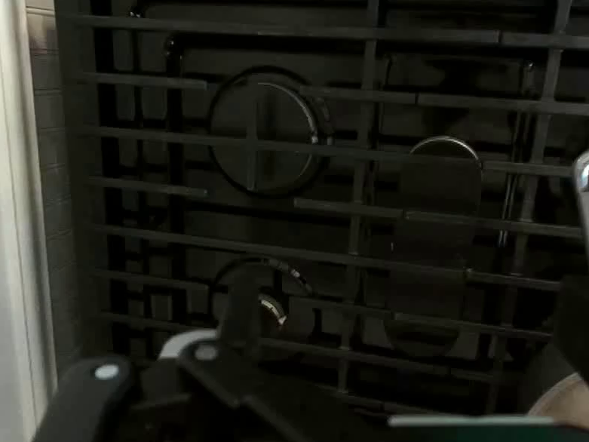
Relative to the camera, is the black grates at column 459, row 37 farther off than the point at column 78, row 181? No.
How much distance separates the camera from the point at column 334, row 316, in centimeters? ~55.8 centimeters.
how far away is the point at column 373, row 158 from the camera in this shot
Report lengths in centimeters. ~49.0 centimeters.
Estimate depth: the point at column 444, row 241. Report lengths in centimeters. ~50.1 centimeters.
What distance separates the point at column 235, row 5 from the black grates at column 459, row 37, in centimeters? ~20.0 centimeters.
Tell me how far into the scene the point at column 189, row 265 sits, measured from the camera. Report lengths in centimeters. ~59.0 centimeters.
